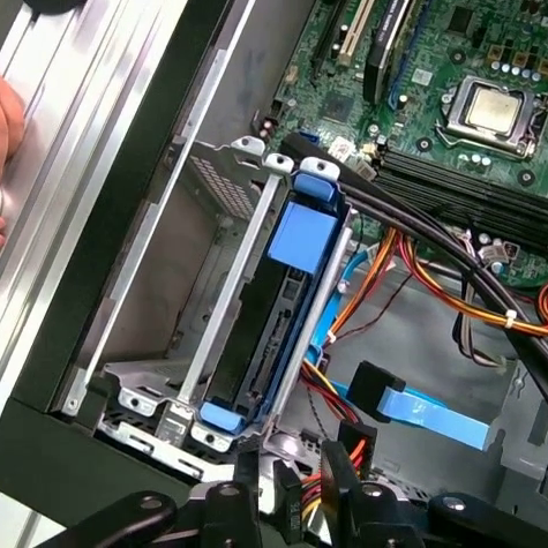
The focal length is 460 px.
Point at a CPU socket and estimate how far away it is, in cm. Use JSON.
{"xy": [487, 114], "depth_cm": 33.1}
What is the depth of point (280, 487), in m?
0.15
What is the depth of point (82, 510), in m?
0.18
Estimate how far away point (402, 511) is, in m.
0.10
